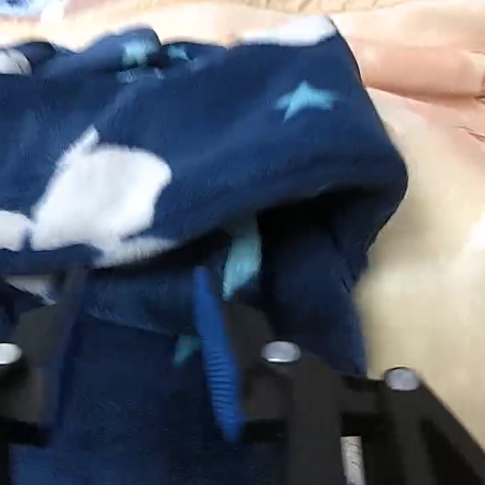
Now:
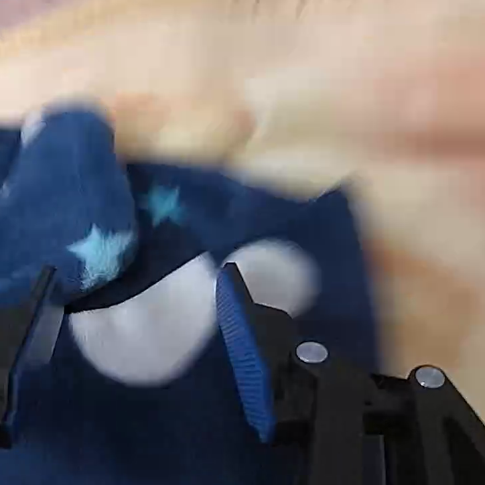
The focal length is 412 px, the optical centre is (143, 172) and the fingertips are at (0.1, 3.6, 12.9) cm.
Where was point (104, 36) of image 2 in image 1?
[158, 12]
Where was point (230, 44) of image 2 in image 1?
[245, 17]
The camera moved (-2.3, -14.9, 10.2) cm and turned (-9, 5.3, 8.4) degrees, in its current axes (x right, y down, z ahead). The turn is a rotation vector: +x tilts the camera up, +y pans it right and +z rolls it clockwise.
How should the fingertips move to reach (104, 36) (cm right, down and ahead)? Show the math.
In image 1: (158, 12)
Lens distortion: too large to triangulate
Depth by eye ≈ 33.5 cm
Right of the camera ≈ -3.3 cm
Down from the camera ≈ -11.5 cm
From the fingertips = (right, down, depth) − fingertips = (-3.3, -11.5, 33.5) − (0.1, 3.6, 12.9) = (-3.4, -15.1, 20.6) cm
Between the fingers? no
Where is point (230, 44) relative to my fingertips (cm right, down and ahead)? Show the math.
In image 1: (245, 17)
Lens distortion: too large to triangulate
Depth by eye ≈ 29.6 cm
Right of the camera ≈ 6.5 cm
Down from the camera ≈ -9.7 cm
From the fingertips = (right, down, depth) − fingertips = (6.5, -9.7, 29.6) − (0.1, 3.6, 12.9) = (6.4, -13.3, 16.7) cm
Between the fingers? no
